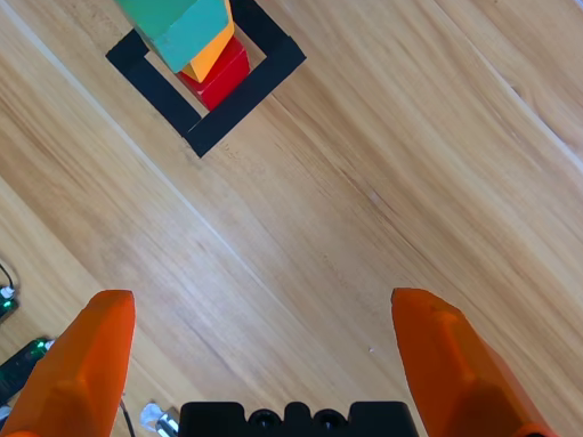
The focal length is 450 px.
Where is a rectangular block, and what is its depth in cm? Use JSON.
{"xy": [229, 70], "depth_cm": 28.5}
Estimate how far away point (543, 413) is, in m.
0.322
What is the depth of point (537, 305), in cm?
31.6
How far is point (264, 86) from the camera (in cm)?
31.6
